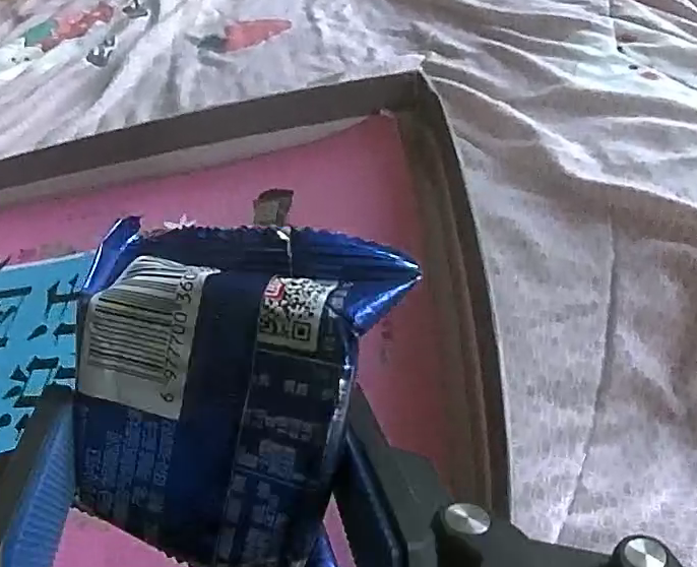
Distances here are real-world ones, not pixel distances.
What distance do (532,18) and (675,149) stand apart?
0.16 metres

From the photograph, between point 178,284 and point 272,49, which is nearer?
point 178,284

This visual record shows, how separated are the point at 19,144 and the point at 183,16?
7.21 inches

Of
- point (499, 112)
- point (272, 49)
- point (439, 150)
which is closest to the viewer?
point (439, 150)

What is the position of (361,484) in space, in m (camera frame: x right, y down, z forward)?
(0.003, 0.031, 0.092)

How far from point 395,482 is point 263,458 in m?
0.02

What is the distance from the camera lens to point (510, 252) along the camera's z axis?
221 mm

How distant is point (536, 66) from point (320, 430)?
26.1 cm

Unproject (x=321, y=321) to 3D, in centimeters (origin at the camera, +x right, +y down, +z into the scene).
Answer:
(-0.4, 0.6, 9.6)

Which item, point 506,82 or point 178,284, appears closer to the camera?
point 178,284

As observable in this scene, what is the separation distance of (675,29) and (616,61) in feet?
0.21

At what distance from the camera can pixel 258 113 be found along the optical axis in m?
0.28

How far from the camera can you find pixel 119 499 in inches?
4.14

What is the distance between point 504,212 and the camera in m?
0.24

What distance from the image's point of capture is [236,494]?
0.10 meters

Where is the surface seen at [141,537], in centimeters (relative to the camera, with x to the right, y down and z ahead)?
(-3.6, 4.8, 10.5)

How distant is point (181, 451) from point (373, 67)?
29.7 centimetres

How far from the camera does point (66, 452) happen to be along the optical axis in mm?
101

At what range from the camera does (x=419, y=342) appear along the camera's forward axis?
196mm

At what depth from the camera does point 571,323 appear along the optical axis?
0.639 ft

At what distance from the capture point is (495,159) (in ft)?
0.85

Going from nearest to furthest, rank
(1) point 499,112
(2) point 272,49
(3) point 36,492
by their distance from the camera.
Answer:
(3) point 36,492 → (1) point 499,112 → (2) point 272,49

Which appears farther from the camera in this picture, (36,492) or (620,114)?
(620,114)
